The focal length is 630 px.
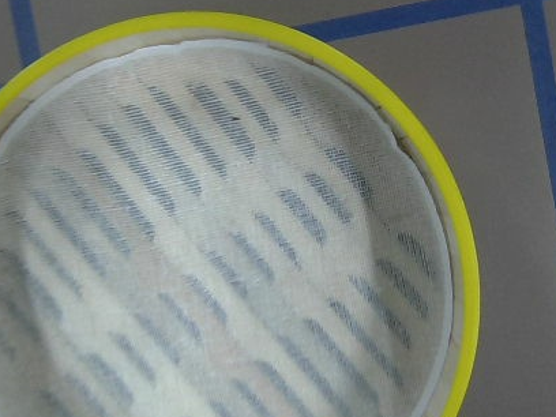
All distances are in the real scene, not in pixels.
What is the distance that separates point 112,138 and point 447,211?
144mm

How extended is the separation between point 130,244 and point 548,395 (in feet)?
0.68

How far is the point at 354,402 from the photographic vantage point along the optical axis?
0.28 meters

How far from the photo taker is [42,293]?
27.5cm

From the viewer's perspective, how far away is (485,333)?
29.5cm

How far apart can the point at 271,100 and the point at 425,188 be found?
7.5 centimetres

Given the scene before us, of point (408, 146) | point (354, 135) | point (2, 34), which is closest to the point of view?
point (408, 146)

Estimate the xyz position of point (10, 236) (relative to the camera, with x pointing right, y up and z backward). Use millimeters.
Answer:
(-116, -12, -272)

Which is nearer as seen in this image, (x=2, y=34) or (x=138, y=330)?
(x=138, y=330)

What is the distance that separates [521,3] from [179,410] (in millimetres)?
240

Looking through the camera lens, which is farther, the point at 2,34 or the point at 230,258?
the point at 2,34

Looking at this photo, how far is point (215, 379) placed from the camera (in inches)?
10.90

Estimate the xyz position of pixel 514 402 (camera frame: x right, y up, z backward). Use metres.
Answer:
(0.112, -0.092, -0.296)

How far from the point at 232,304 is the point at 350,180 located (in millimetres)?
75

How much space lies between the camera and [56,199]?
273 millimetres

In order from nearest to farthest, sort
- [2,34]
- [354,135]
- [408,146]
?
[408,146] < [354,135] < [2,34]

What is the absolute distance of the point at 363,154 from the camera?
272 mm

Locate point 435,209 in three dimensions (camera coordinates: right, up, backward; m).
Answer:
(0.066, 0.000, -0.262)

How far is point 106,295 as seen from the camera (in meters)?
0.28

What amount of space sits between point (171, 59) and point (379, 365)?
6.34 inches

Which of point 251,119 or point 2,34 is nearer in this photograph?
point 251,119

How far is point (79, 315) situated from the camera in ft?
0.90

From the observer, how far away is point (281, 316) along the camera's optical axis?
0.910 ft
